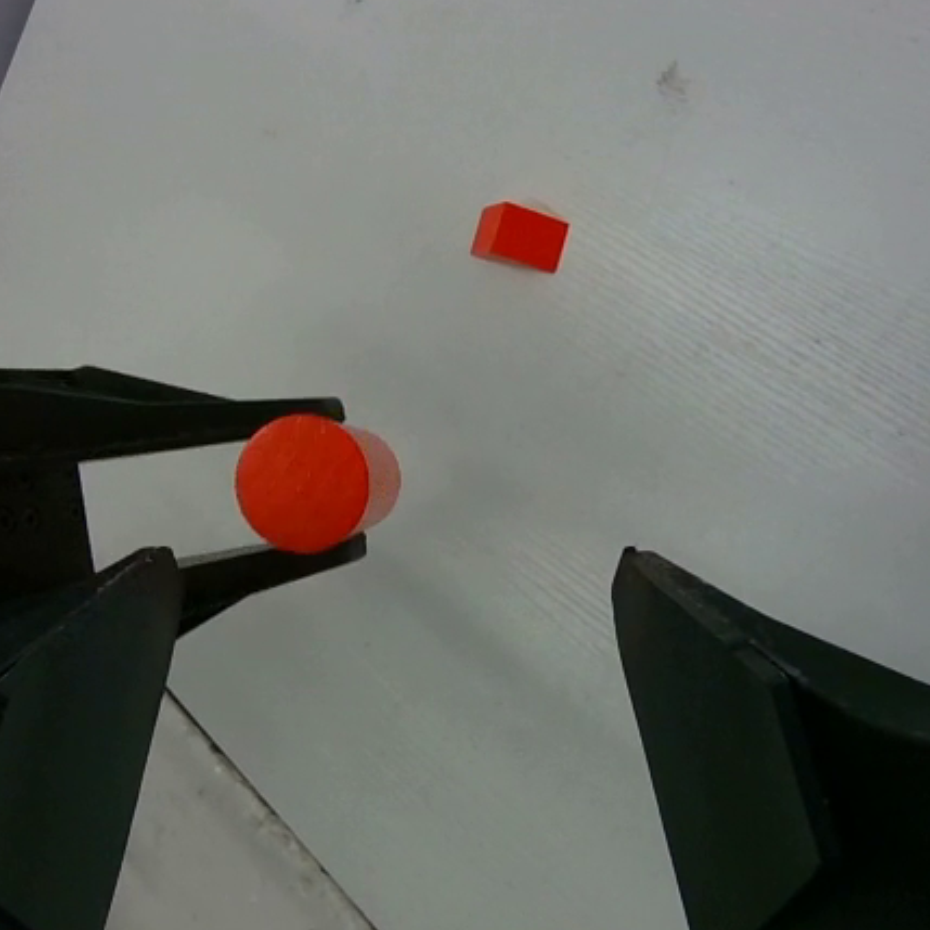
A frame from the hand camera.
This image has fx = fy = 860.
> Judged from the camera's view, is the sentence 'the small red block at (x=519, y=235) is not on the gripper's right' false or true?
False
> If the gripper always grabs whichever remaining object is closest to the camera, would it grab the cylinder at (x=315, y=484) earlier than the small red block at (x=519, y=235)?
Yes
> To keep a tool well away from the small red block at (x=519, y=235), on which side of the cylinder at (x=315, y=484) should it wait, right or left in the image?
Left
